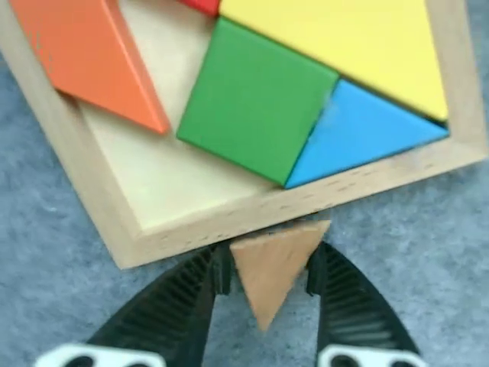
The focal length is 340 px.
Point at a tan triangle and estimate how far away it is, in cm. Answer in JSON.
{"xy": [276, 247], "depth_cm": 11.2}
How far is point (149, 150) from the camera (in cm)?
11.2
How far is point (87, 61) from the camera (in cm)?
9.9
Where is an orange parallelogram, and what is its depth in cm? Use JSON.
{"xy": [92, 57], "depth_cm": 9.8}
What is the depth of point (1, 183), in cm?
12.2
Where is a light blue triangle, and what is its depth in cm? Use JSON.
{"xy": [359, 134], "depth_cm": 9.9}
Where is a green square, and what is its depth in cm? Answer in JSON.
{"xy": [256, 103], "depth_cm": 9.8}
